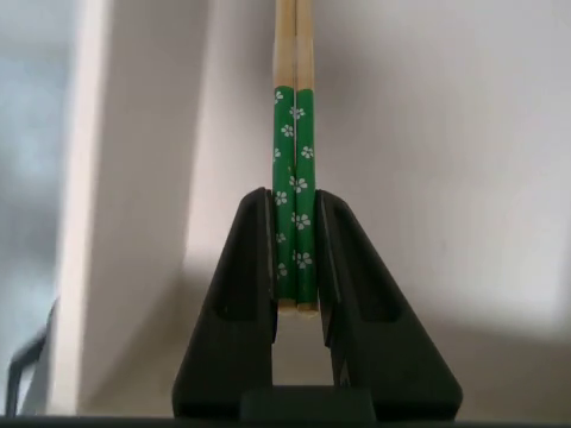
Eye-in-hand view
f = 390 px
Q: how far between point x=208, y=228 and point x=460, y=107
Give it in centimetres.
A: 22.3
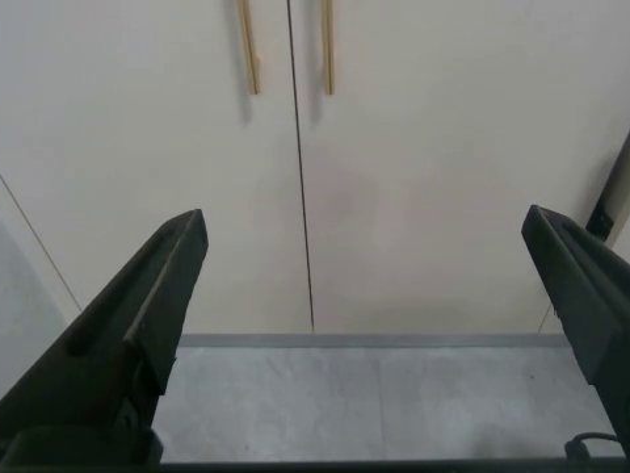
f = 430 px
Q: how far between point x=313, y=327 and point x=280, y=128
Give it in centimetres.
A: 37.1
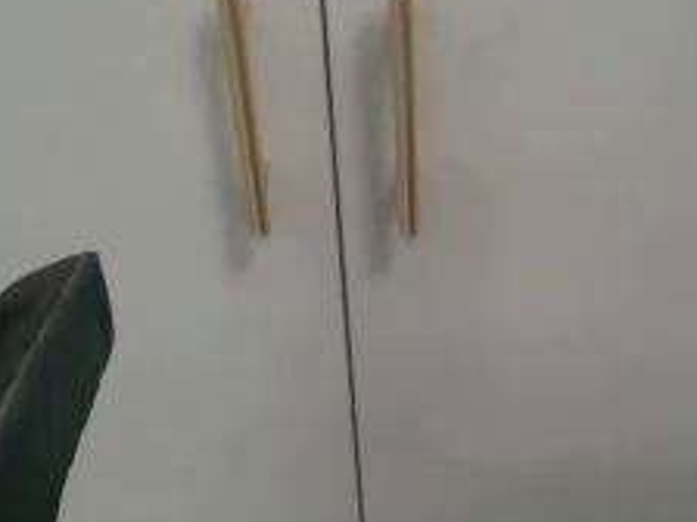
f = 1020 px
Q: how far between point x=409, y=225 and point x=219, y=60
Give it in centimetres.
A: 12.6
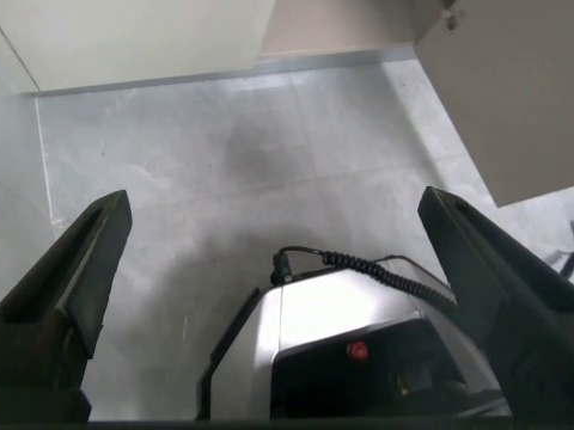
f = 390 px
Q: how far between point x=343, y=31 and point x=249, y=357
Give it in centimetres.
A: 63.5
